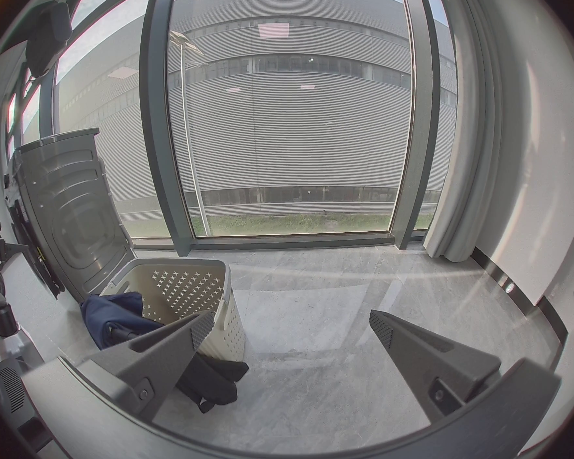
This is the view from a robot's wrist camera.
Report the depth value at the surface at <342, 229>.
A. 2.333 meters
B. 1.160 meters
B
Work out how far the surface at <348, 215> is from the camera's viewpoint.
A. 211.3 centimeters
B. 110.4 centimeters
B
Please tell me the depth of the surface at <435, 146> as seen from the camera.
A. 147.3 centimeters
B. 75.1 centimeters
B
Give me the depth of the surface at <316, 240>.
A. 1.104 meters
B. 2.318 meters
A
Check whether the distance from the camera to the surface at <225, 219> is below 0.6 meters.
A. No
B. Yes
A
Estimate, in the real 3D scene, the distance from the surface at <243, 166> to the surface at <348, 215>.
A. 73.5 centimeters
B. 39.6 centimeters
A
